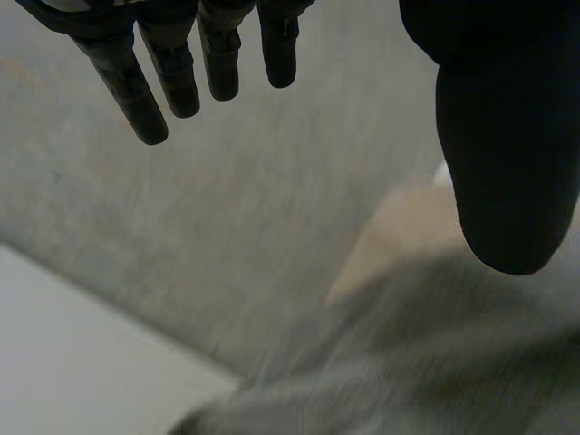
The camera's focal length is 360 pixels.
The tan cloth at [403, 231] is at a depth of 369 mm.
The distance from the camera to the surface at [362, 179] is 563 mm.
Along the camera's viewing axis, the surface at [332, 78] is 536 mm out.
Between the surface at [72, 375] and the surface at [40, 140], the object deeper in the scene is the surface at [40, 140].
The 3D distance between the surface at [362, 179] and the tan cloth at [403, 231] comes to 208 mm.
From the viewpoint of this photo, the surface at [356, 127] is 551 mm away.
The camera is separated from the surface at [333, 242] by 571 mm.
